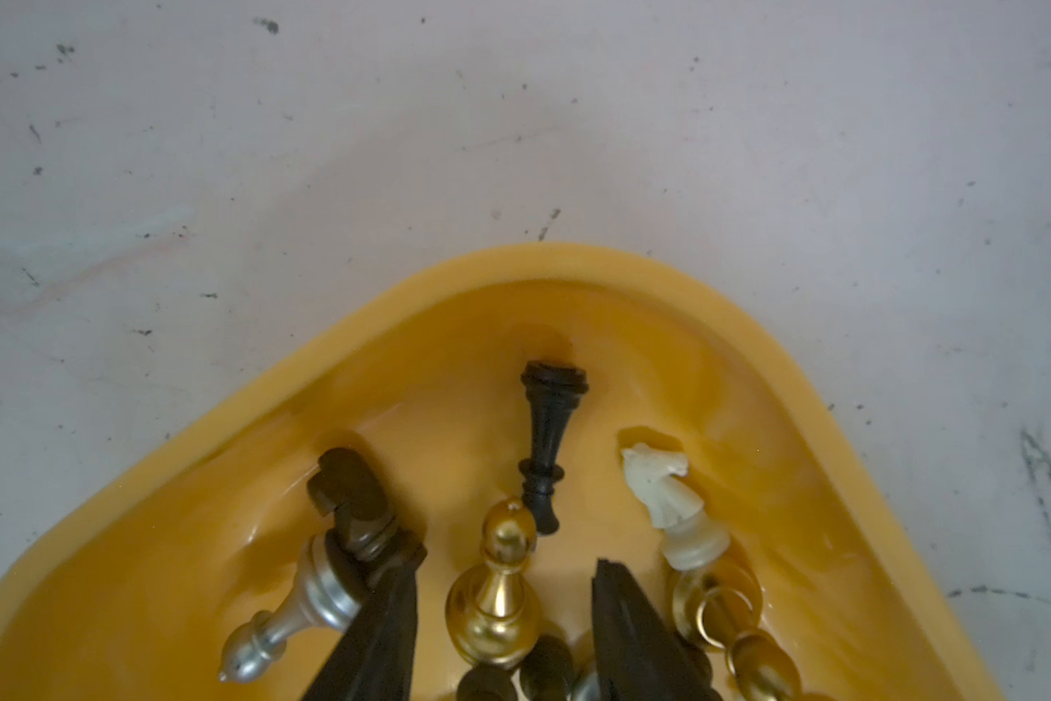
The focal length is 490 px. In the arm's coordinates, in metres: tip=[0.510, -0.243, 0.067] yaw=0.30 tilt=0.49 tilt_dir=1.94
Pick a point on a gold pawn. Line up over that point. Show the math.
Gold pawn: at (494, 596)
Where the gripper would land: (510, 528)
Gap right in the picture ≈ -0.004 m
Gap up in the picture ≈ -0.016 m
Picture right, in the arm's axes = (cos(yaw), sin(yaw)) = (cos(0.30), sin(0.30)) = (0.955, 0.296)
Picture up, in the arm's axes = (-sin(yaw), cos(yaw)) = (-0.296, 0.955)
Move = gap right * picture right + gap up * picture up = -0.004 * (0.955, 0.296) + (-0.016) * (-0.296, 0.955) = (0.001, -0.016) m
Target = tip + move = (0.510, -0.243) + (0.001, -0.016) = (0.511, -0.259) m
Distance to move = sqrt(0.001^2 + (-0.016)^2) = 0.016 m
Lined up already (within 0.02 m)? 0.016 < 0.02, so yes
